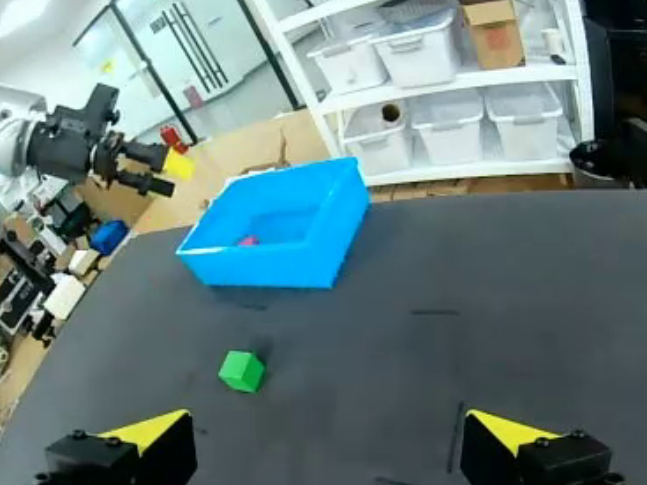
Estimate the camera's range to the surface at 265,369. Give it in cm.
36.4 centimeters

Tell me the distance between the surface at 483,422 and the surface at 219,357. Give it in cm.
36.8 centimeters

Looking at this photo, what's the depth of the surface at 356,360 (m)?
0.327 meters

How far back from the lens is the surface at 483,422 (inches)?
3.5 inches

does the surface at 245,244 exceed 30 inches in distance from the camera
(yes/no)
no

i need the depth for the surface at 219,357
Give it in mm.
406 millimeters

